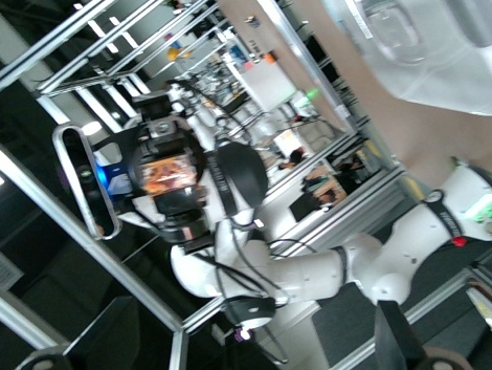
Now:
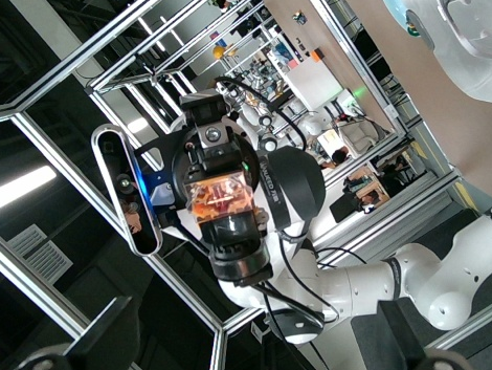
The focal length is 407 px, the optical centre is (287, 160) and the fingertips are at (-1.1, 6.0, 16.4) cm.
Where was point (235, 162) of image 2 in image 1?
[179, 147]
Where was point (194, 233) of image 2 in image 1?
[150, 216]
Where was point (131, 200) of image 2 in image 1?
[91, 189]
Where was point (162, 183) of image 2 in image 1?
[120, 174]
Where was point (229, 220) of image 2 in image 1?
[176, 193]
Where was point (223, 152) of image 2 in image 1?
[170, 140]
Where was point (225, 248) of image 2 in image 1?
[174, 217]
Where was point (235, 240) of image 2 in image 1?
[181, 210]
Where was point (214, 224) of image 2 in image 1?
[164, 197]
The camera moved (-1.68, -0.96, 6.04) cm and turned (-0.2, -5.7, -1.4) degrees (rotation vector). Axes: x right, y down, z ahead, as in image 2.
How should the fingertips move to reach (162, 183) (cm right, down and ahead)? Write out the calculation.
Match in image 1: (120, 174)
Lens distortion: small, but the point shifts too little to triangulate reliably
Depth by eye ≈ 35.0 cm
Right of the camera = (x - centre x) × depth / focal length = (162 - 287) × 35.0 / 407 = -10.7 cm
Down from the camera = (y - centre y) × depth / focal length = (183 - 160) × 35.0 / 407 = 2.0 cm
Offset = (right, down, depth) - fingertips = (-10.7, 2.0, 35.0) - (-1.1, 6.0, 16.4) = (-9.6, -4.0, 18.6) cm
Would the fingertips close on that exact spot? no
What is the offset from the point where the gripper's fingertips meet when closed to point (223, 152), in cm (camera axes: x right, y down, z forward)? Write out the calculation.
Match in image 1: (170, 140)
Lens distortion: small, but the point shifts too little to triangulate reliably
Depth by eye ≈ 23.1 cm
Right of the camera = (x - centre x) × depth / focal length = (223 - 287) × 23.1 / 407 = -3.6 cm
Down from the camera = (y - centre y) × depth / focal length = (152 - 160) × 23.1 / 407 = -0.5 cm
Offset = (right, down, depth) - fingertips = (-3.6, -0.5, 23.1) - (-1.1, 6.0, 16.4) = (-2.5, -6.5, 6.7) cm
Would the fingertips close on that exact spot? no
